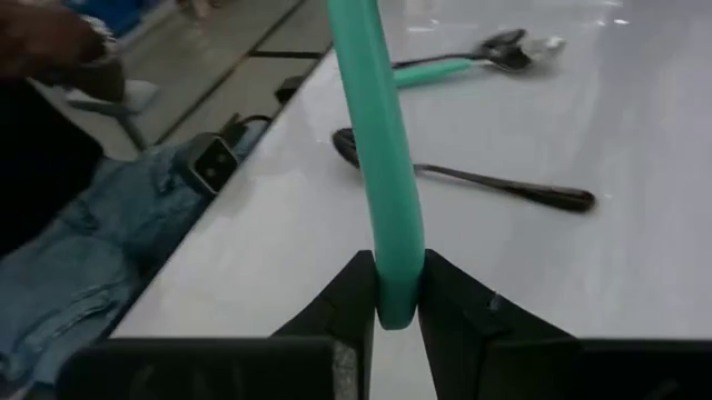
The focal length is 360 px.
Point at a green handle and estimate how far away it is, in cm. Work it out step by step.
Location: (357, 29)
Edges: (360, 165), (409, 157)
Span in the image = √((409 - 360)² + (165 - 157)²) = 50 px
Real span ≈ 1.1 cm
Depth = focal length × real span / span in the image = 360 × 1.1 / 50 = 7.9 cm
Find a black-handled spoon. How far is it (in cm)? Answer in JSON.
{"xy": [570, 199], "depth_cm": 24.4}
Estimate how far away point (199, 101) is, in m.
2.077
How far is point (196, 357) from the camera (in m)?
0.035
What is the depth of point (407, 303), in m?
0.090
